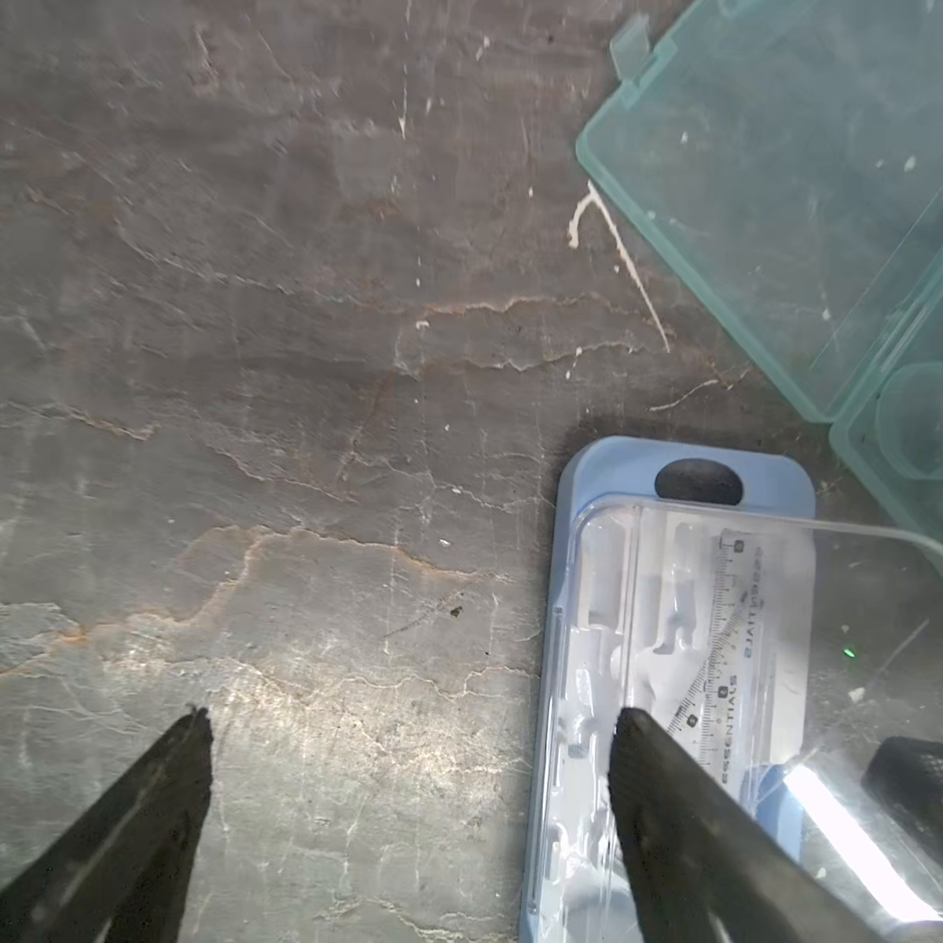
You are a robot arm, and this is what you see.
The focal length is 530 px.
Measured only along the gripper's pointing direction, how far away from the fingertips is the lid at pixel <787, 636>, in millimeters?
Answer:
86mm
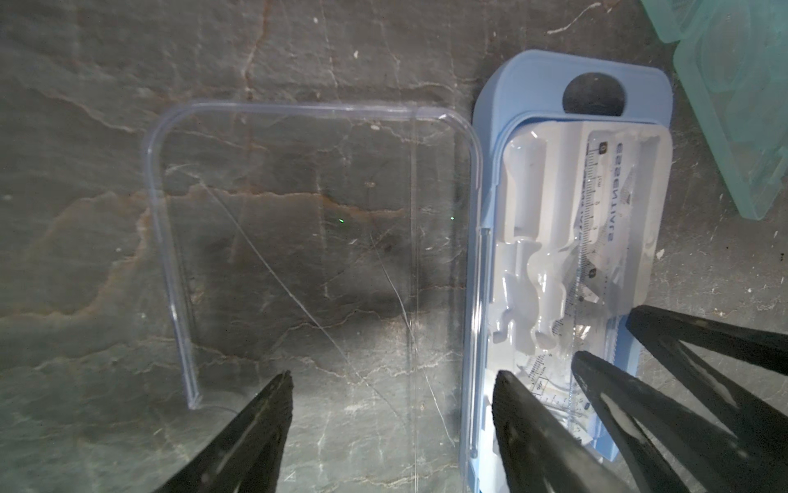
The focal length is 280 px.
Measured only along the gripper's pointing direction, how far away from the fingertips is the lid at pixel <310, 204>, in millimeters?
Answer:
28mm
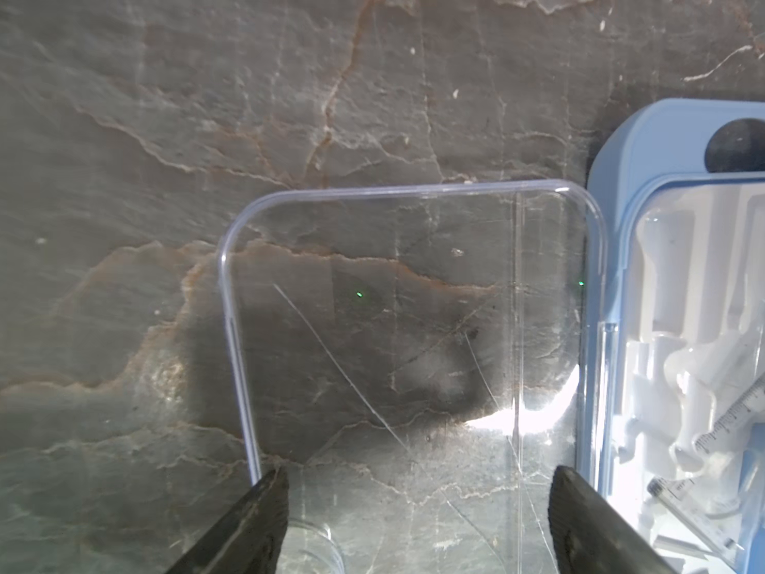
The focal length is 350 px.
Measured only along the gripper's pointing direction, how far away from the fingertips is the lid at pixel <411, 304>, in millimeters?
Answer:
27mm
